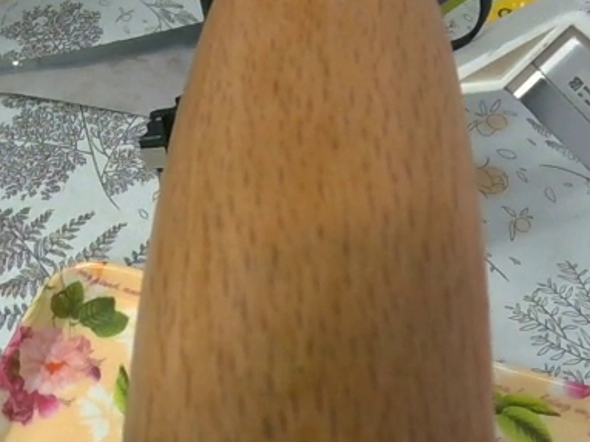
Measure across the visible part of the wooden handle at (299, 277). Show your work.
Physical size ≈ 3.3 cm
Edge pixels: (147, 277), (484, 277)
Apparent size = 484 - 147 = 337 px
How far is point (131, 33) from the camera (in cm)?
38.2
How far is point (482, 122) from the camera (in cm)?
34.3
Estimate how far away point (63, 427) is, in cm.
26.9
